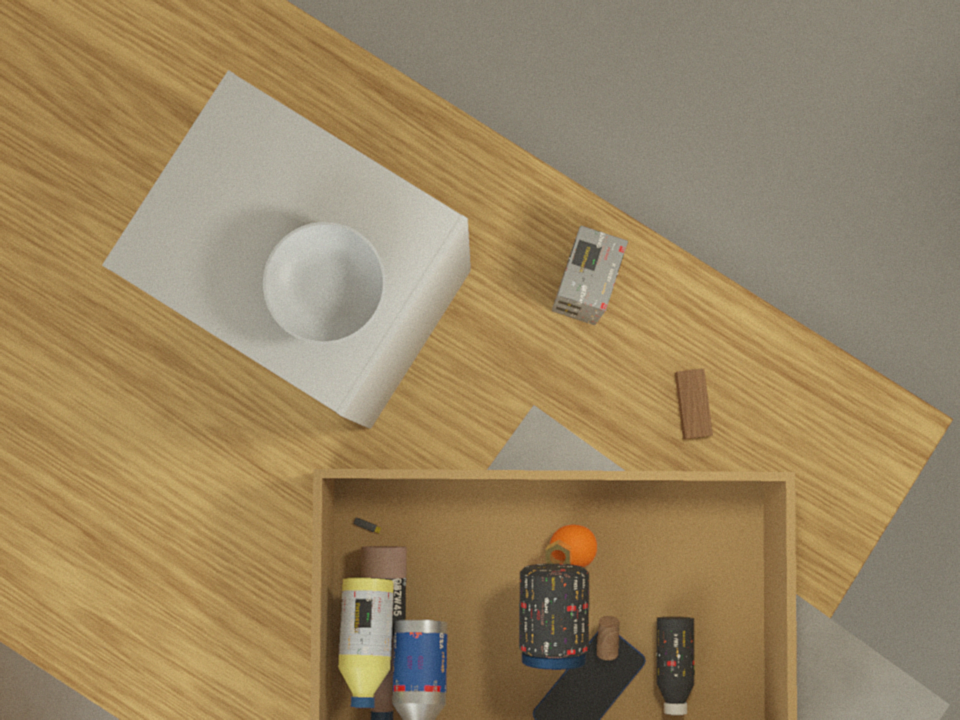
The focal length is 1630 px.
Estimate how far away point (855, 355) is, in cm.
300.6
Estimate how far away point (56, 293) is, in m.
2.217
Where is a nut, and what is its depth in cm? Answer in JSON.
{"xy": [561, 547], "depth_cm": 210.6}
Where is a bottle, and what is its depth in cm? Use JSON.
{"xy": [365, 636], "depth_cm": 204.6}
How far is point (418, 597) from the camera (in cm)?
218.1
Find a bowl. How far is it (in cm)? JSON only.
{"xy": [324, 283], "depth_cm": 176.6}
